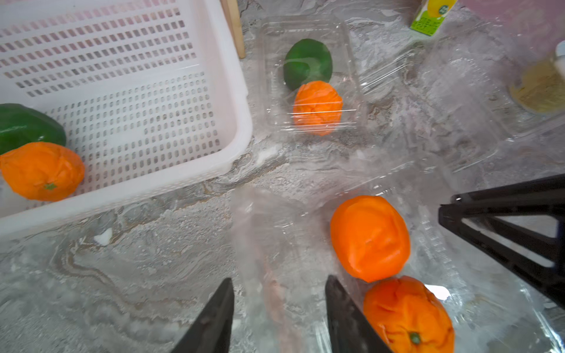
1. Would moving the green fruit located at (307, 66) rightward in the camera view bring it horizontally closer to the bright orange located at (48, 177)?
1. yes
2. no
2
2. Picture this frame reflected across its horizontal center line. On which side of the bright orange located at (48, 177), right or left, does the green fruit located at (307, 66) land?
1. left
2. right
2
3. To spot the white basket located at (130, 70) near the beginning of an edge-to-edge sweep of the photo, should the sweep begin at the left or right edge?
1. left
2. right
1
